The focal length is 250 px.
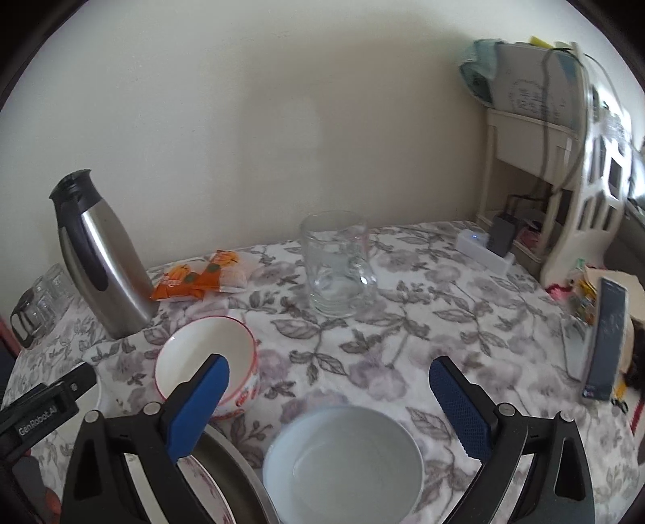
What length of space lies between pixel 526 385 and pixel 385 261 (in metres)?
0.286

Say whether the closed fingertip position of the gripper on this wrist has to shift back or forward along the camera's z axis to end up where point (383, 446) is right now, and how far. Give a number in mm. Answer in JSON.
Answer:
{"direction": "forward", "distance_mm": 31}

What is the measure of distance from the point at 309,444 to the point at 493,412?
0.157m

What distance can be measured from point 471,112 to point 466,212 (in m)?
0.257

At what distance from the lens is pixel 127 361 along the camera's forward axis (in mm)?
261

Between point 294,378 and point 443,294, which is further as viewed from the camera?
point 443,294

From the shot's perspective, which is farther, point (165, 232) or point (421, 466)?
point (165, 232)

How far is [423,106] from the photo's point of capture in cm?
37.9

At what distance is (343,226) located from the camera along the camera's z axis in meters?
0.286

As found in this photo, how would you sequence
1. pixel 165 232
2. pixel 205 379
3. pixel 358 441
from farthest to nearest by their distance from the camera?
1. pixel 165 232
2. pixel 358 441
3. pixel 205 379

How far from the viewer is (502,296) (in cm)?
31.4

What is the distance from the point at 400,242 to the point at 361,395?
0.984ft

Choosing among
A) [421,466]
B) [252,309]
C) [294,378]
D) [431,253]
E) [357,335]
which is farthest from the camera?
[431,253]

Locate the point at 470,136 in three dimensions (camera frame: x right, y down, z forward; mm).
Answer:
(328, -338, 421)

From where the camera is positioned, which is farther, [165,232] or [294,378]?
[165,232]

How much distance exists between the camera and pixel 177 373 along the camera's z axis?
221 mm

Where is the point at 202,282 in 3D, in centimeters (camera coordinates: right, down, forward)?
(-19.2, -0.3, 34.7)

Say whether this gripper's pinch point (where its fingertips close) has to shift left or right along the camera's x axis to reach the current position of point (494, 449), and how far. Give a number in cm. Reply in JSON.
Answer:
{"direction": "right", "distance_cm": 4.6}

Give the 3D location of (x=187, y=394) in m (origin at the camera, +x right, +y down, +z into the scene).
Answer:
(-0.050, 0.039, 0.072)

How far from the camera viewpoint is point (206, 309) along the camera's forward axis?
0.334 meters

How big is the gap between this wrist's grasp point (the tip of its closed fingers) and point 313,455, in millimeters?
110

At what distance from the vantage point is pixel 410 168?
46.2 centimetres

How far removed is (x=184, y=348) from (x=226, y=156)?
34.6cm

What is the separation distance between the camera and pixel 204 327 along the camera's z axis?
248 millimetres

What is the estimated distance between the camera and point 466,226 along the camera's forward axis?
48.4 cm

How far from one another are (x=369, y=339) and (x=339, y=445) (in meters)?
0.133

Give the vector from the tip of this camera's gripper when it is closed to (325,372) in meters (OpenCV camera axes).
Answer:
(-0.003, 0.058, 0.126)
